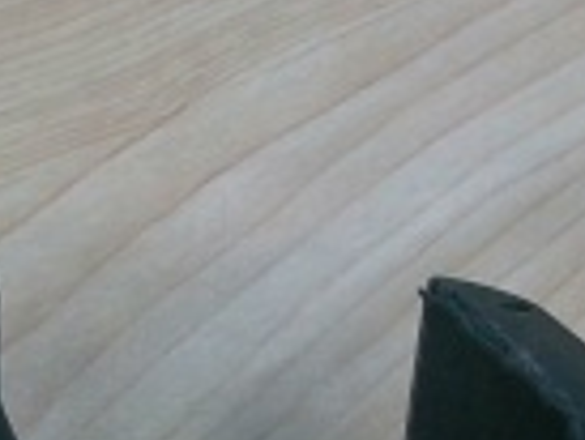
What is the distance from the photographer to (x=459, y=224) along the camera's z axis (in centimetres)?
15.0

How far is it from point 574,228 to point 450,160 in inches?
0.85

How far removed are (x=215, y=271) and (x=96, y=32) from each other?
0.053 m

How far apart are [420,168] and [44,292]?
64mm

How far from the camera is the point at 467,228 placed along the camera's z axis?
150 mm

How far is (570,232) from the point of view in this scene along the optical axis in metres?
0.153

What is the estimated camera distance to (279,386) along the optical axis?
12.7cm

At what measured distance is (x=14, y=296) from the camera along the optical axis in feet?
0.418

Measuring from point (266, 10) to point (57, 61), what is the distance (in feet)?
0.129

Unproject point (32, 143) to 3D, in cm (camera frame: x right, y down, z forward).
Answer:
(-4.1, -1.2, 14.5)

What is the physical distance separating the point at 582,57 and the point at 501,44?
0.014 meters

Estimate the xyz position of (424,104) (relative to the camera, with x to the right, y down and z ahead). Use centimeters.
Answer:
(2.1, -1.9, 16.4)

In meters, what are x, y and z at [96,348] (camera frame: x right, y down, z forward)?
(-0.027, 0.018, 0.125)

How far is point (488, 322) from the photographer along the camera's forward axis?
9.2 cm

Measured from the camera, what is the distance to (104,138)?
0.485ft

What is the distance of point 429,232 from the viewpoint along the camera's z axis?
0.148 meters

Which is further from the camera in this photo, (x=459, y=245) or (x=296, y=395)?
(x=459, y=245)

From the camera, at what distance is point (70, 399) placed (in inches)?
4.72
